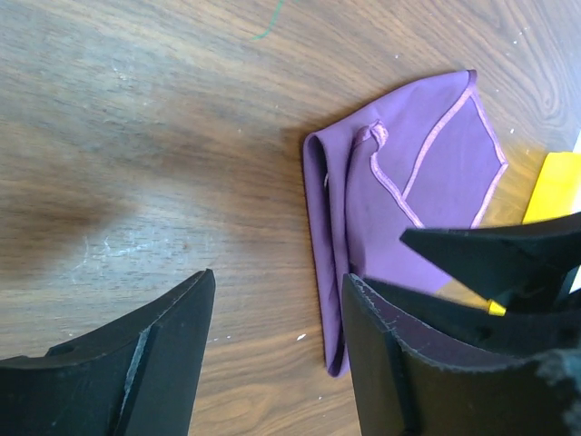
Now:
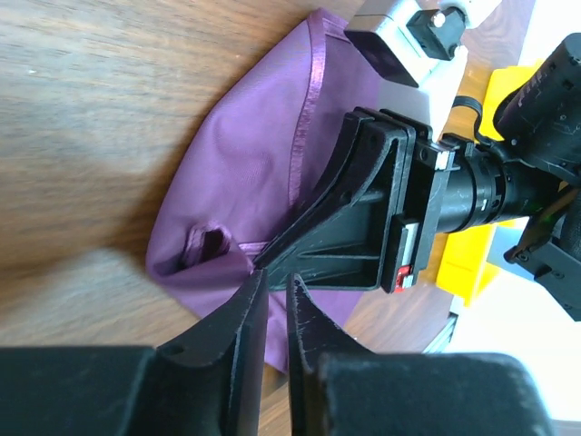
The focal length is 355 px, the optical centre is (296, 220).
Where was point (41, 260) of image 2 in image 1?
[245, 216]
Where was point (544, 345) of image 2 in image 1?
out of view
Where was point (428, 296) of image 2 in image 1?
hidden
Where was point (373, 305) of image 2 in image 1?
hidden
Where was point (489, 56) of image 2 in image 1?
[545, 141]
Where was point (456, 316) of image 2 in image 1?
hidden
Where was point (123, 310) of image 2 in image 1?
[271, 266]
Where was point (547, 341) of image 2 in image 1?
out of view
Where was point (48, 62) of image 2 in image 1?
[282, 103]
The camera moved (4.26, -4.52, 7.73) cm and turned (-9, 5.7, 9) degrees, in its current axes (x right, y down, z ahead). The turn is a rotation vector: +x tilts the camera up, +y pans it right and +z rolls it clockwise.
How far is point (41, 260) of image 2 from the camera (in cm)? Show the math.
Same point in image 1: (245, 216)
Lens distortion: small
With the camera's turn undone = (245, 216) rotated by (9, -5.7, -9) degrees = (203, 170)
Shift in x = 203 - 41 = 162 px
Pixels from centre = 203 - 296 = -93 px
Depth = (focal length * move right - pixels from centre * move ahead) / shift = (355 * 4.26 - (-93) * 7.73) / 162 = (1512.3 - (-718.89)) / 162 = 2231.19 / 162 = 13.8 cm
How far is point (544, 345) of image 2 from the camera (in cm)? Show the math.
Same point in image 1: out of view, so can't triangulate
Depth ≈ 70.3 cm
